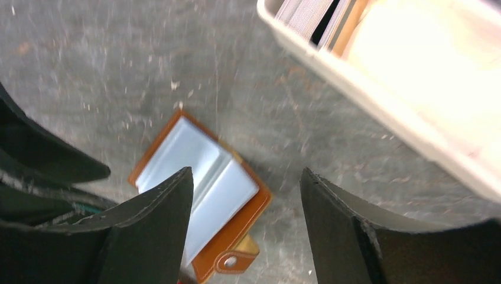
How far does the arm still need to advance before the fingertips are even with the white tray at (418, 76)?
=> 11.4 centimetres
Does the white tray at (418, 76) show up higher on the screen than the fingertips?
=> yes
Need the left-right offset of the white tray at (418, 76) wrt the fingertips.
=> 15.8 centimetres right
